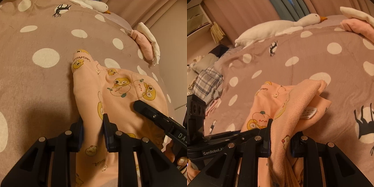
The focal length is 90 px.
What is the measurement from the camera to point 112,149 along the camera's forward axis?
0.06 m

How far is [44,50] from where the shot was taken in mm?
175

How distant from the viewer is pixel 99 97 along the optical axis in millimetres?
111

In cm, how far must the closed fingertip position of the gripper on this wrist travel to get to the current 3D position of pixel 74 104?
4.5

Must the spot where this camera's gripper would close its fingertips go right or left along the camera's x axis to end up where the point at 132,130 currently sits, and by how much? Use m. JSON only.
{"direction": "right", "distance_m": 0.059}

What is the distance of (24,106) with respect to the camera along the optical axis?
10.6cm

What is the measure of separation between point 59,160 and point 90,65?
5.00 inches

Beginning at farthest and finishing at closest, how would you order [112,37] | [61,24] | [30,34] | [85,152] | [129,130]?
[112,37] → [61,24] → [30,34] → [129,130] → [85,152]

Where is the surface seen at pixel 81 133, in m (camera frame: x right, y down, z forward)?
(-0.012, 0.041, 0.084)

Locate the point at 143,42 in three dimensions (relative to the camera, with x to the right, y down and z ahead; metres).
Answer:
(0.291, -0.301, 0.397)

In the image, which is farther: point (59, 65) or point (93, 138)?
point (59, 65)

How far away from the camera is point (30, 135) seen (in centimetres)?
9.2

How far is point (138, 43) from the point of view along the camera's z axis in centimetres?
41.9

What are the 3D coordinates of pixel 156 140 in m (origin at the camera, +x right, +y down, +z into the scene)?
(0.102, 0.076, 0.102)

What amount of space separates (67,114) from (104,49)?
0.27 metres

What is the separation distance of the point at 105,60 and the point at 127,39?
28.0 centimetres

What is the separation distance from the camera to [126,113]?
0.430ft

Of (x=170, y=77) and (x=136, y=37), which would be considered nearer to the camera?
(x=136, y=37)

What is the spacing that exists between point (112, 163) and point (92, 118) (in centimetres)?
7.6

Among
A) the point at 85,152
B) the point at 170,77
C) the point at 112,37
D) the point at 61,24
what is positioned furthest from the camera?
the point at 170,77

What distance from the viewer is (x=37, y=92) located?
0.418 feet

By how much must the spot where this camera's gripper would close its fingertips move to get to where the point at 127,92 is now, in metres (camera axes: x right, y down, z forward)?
(0.056, -0.039, 0.015)

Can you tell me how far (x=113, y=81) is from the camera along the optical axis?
0.16 m

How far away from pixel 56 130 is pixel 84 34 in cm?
33.4

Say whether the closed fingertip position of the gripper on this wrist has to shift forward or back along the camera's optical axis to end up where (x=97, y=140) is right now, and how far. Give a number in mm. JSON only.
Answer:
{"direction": "back", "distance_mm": 45}

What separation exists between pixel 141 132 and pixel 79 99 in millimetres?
111

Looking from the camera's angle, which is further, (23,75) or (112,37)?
(112,37)
